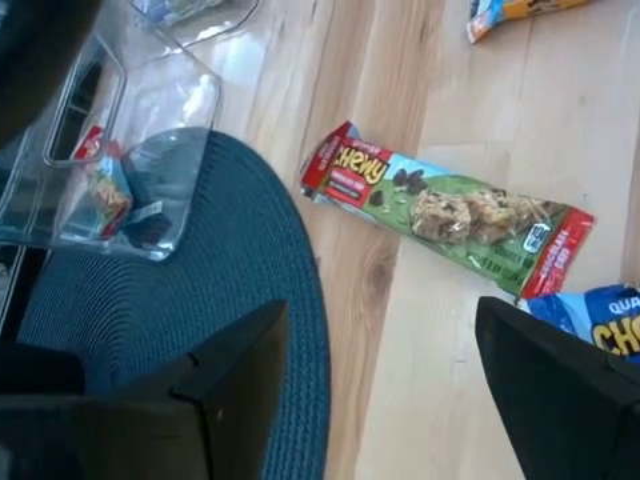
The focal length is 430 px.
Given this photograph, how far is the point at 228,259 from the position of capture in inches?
10.59

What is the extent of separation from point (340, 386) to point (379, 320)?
0.036 m

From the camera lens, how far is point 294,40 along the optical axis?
284 millimetres

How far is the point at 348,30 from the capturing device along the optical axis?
25.4 cm

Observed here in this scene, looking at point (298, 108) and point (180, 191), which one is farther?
point (180, 191)

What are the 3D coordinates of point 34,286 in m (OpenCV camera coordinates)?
(-0.284, 0.046, 0.444)

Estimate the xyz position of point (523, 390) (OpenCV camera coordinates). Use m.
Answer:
(0.039, 0.029, 0.080)

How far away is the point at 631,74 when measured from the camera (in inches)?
6.04

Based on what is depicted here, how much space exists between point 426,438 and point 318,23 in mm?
243

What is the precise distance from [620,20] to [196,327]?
0.863ft

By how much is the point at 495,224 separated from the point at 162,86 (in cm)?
32.0

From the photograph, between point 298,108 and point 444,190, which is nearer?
point 444,190

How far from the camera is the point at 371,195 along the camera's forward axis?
19.6 cm

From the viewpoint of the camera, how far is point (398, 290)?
0.636ft

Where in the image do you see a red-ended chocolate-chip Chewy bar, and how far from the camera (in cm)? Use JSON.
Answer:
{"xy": [451, 212], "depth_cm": 16.9}

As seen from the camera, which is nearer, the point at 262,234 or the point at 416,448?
the point at 416,448

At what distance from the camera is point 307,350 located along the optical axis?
21.5 cm

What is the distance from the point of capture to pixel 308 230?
0.236 meters
